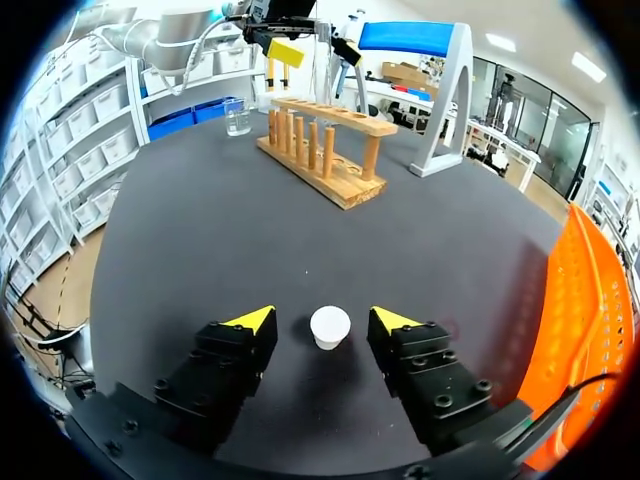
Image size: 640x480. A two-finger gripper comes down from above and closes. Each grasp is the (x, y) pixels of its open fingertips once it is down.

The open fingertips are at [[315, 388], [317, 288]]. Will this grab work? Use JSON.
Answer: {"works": true}

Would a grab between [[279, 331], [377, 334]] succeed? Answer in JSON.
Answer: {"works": true}

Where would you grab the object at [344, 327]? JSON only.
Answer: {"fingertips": [[294, 329], [363, 338]]}

